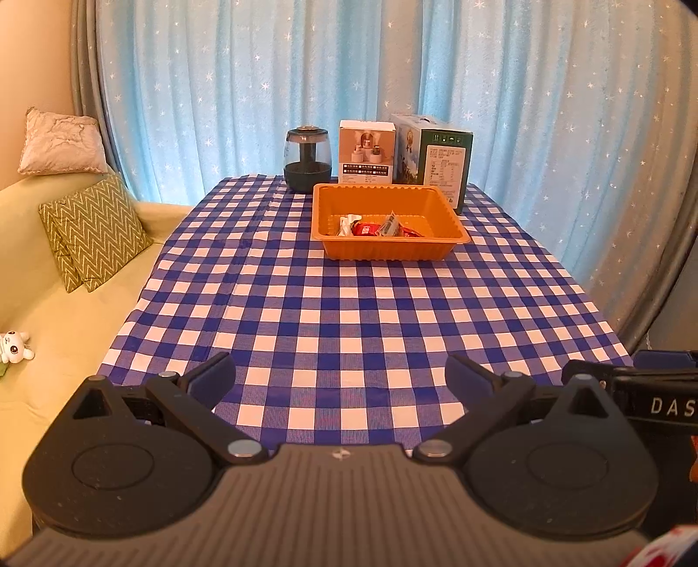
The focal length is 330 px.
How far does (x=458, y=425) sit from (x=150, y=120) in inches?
59.65

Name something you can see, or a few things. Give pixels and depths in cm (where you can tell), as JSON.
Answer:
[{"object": "green zigzag cushion", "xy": [98, 231], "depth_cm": 100.8}, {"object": "blue star-printed curtain", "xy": [306, 79], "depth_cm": 91.3}, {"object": "taller dark green carton", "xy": [445, 157], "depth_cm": 66.6}, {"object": "pale yellow sofa", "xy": [52, 323]}, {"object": "clear dome", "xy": [306, 159]}, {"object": "white-and-tan carton", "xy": [367, 151], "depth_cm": 73.9}]

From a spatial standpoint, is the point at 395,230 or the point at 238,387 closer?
the point at 238,387

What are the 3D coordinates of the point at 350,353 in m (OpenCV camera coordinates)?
(0.013, 0.099, 0.408)

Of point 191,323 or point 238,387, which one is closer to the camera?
point 238,387

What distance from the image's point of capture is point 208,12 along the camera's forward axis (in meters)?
0.802

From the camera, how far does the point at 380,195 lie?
68.6 centimetres

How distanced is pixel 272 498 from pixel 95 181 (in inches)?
58.85

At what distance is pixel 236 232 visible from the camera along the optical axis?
648 millimetres

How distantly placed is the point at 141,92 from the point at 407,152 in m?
1.146

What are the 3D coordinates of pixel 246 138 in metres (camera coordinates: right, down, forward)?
(-0.351, -0.513, 1.101)

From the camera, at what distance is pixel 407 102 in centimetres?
84.2

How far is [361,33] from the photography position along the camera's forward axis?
0.846m

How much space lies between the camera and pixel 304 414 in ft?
1.092

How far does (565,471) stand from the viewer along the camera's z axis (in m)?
0.043

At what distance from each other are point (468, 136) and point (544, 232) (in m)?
0.602

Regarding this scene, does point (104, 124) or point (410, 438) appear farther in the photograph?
point (104, 124)

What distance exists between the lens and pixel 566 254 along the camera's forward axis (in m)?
1.021
